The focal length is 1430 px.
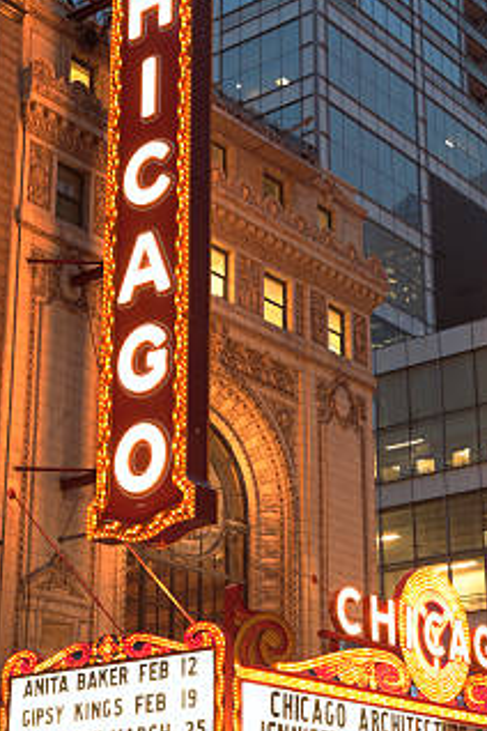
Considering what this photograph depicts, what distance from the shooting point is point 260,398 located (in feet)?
118

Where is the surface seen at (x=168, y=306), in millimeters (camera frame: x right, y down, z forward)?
(-1481, -1162, 28570)

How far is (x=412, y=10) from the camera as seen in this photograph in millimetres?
78705

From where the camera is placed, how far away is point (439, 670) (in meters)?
30.4

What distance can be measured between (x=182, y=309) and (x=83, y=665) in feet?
23.6

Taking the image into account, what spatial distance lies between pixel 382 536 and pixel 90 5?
1089 inches

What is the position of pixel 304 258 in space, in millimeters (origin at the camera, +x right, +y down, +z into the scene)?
(1647, -2879, 38609)

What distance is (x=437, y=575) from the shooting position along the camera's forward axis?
31639 millimetres

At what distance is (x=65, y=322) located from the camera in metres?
31.2

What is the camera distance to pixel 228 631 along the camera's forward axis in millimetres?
24309

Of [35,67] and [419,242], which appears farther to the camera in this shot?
[419,242]

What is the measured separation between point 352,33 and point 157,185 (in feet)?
151

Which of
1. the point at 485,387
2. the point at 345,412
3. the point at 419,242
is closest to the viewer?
the point at 345,412

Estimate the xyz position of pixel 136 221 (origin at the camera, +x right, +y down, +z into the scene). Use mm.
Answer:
(-2203, -2965, 29787)

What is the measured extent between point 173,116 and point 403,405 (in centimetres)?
2789

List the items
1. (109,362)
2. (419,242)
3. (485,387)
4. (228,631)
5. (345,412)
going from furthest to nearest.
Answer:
(419,242) → (485,387) → (345,412) → (109,362) → (228,631)

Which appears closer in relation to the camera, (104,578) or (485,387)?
(104,578)

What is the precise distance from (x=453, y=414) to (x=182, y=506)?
2859 cm

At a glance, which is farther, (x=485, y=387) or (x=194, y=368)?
(x=485, y=387)

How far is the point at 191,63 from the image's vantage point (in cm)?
3054

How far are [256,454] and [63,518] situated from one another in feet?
24.9

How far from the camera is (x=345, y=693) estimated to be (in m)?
27.4

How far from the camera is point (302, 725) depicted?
84.8ft
